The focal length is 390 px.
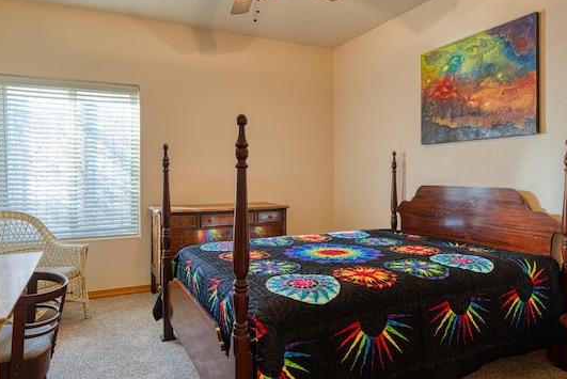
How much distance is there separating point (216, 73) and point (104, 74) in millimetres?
1126

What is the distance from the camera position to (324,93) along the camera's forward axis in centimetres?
483

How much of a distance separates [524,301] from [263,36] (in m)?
3.61

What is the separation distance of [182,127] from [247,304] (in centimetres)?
291

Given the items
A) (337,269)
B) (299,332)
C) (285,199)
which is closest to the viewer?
(299,332)

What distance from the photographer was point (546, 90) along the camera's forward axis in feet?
8.46

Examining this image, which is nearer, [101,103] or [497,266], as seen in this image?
[497,266]

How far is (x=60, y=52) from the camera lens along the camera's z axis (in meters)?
3.57

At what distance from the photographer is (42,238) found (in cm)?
335

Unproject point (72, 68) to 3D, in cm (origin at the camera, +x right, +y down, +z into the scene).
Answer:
(-199, -114, 362)

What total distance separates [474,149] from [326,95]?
221 cm

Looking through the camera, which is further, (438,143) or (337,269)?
(438,143)

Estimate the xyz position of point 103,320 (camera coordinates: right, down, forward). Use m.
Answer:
(-1.48, 1.08, 3.20)

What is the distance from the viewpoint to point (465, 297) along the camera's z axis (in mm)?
2011

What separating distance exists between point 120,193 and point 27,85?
1.27 meters

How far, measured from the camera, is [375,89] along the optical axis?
4130 mm

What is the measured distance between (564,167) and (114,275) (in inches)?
153

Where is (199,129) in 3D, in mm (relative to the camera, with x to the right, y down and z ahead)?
(-911, -648, 4153)

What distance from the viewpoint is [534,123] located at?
2.61m

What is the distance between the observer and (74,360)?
2.54m

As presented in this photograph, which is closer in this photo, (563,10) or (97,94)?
(563,10)

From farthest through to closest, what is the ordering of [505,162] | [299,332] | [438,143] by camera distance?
[438,143]
[505,162]
[299,332]

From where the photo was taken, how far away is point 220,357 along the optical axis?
1717 millimetres
